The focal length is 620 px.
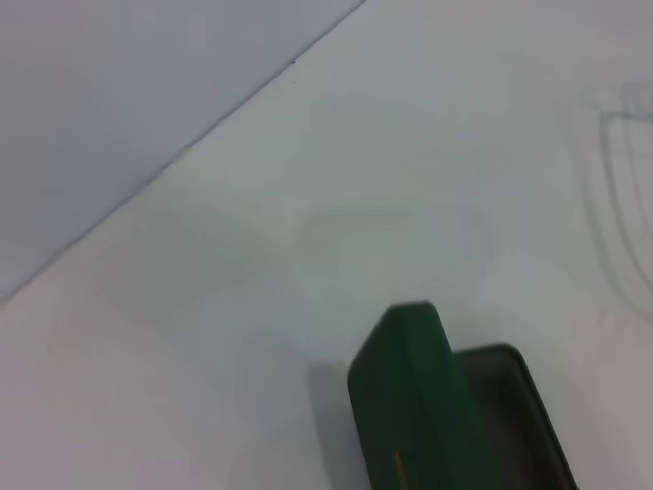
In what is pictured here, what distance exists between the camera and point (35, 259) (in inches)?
11.98

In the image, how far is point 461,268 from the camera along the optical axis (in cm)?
31.4

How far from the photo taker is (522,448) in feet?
0.87

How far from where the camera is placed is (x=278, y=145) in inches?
14.01

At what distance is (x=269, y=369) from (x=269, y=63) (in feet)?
0.60

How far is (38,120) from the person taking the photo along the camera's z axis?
0.26 metres

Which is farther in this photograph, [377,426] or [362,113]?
[362,113]

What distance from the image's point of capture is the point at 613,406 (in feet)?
0.91

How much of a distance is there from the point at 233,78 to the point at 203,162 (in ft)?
0.16

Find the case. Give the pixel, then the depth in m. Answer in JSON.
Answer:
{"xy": [439, 409], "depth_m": 0.193}

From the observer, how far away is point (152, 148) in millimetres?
325

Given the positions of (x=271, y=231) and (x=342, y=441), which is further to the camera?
(x=271, y=231)

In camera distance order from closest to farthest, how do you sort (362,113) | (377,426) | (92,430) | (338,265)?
(377,426) < (92,430) < (338,265) < (362,113)

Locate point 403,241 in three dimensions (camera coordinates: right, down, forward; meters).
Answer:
(0.043, -0.003, 0.322)

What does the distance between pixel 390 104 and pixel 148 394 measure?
21.4 centimetres

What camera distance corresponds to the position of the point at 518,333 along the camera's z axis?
0.969 feet

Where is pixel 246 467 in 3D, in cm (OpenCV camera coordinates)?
(-3.1, 9.2, 26.3)

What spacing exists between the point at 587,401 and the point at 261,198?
0.613 ft
